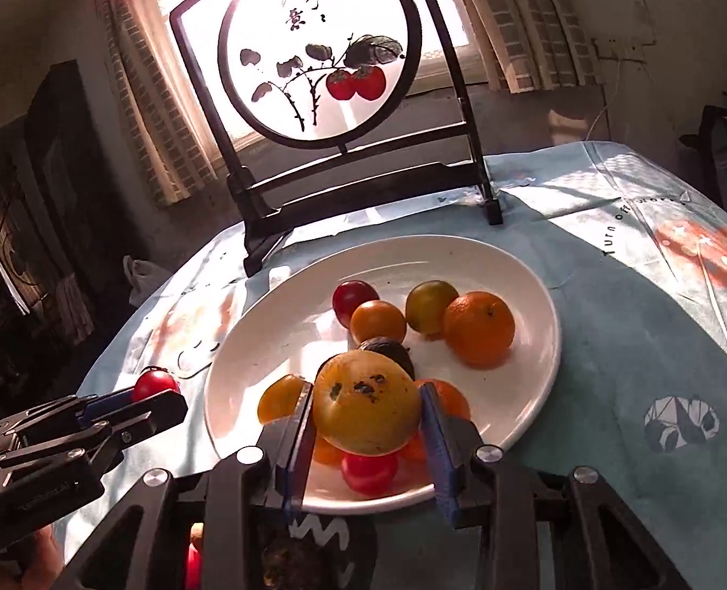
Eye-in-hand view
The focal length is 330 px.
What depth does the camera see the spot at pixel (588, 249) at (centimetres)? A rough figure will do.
24
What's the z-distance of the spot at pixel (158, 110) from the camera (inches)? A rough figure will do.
35
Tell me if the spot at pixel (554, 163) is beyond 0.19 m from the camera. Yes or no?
Yes
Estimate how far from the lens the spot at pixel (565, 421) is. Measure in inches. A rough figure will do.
6
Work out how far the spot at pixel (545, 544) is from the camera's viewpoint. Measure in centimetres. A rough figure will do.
10
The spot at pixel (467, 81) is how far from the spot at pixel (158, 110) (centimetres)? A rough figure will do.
106
